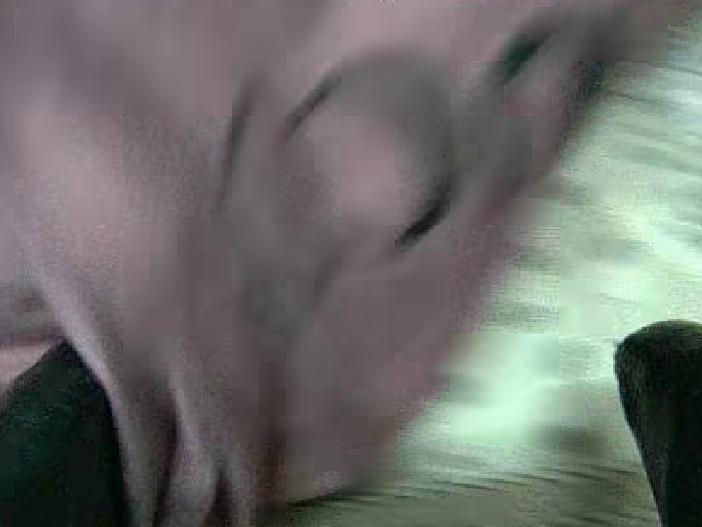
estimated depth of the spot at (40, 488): 6 cm.
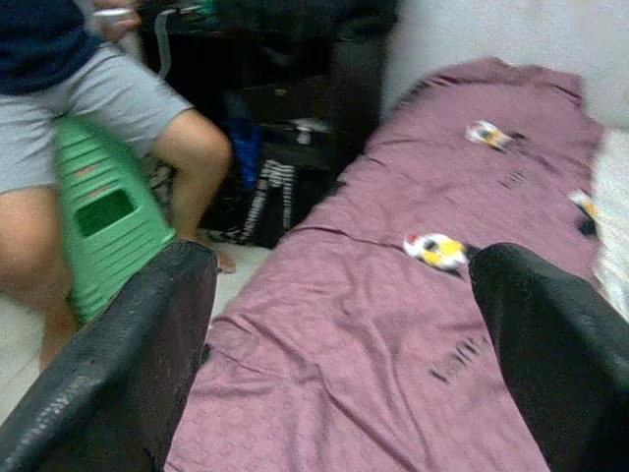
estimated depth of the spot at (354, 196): 82 cm.
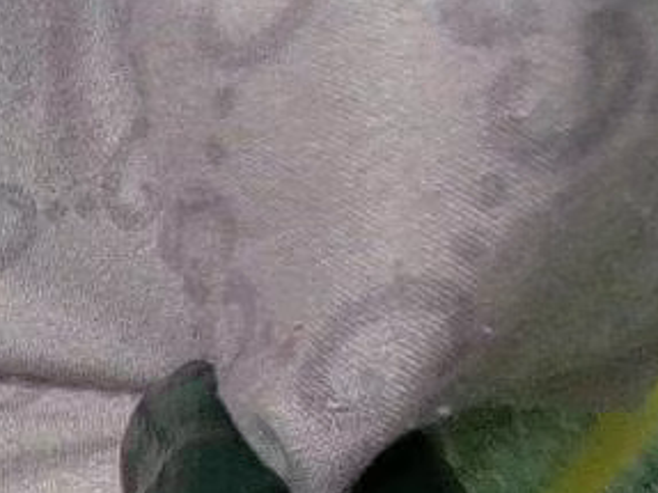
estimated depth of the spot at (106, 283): 11 cm.
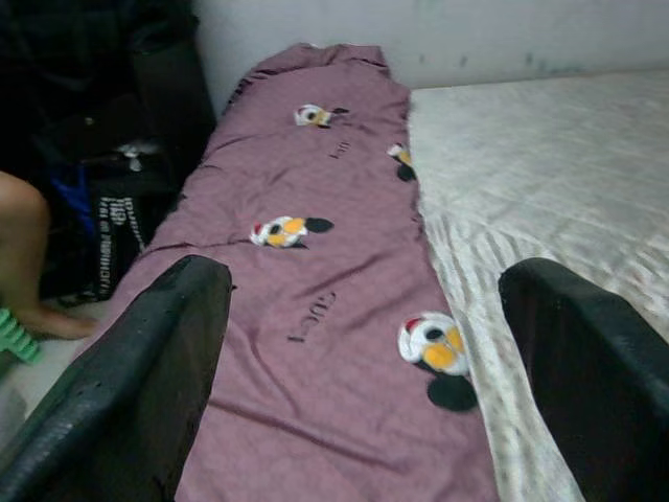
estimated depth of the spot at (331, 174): 86 cm.
